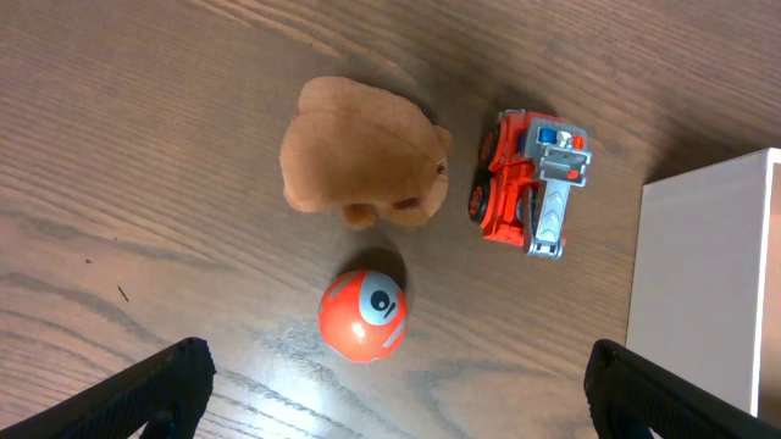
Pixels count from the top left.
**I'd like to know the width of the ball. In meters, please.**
0.055 m or so.

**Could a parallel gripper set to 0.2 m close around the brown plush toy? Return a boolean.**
True

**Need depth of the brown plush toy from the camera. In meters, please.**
That's 0.215 m.

